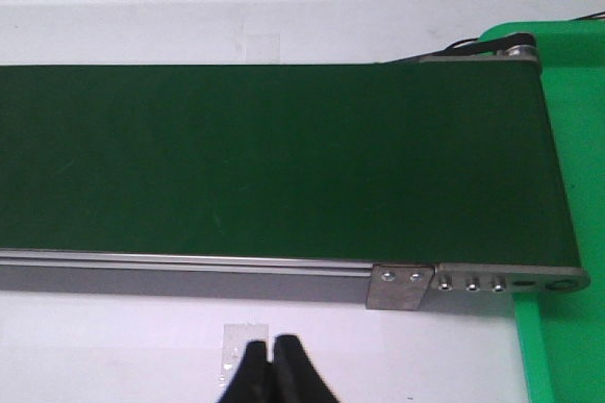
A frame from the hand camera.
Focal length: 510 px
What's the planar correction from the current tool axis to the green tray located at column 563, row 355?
7.0 in right, then 4.3 in down
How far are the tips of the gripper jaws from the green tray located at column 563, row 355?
10.8 in
